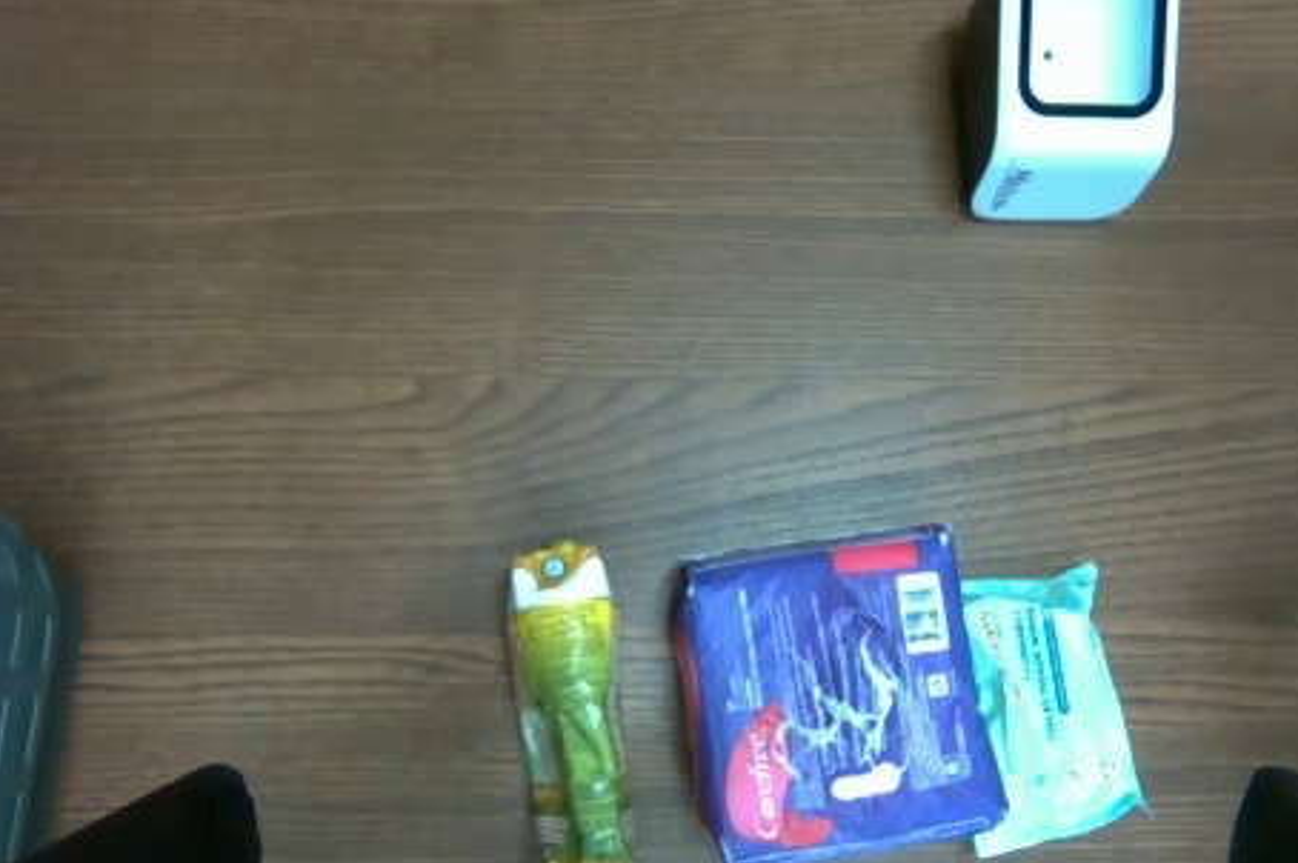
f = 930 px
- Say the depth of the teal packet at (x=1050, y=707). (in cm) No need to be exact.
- 41 cm
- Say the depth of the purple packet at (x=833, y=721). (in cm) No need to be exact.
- 38 cm
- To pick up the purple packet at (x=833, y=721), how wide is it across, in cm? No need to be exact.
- 12 cm
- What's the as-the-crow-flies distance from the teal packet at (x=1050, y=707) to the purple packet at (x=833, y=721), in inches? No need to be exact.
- 4 in
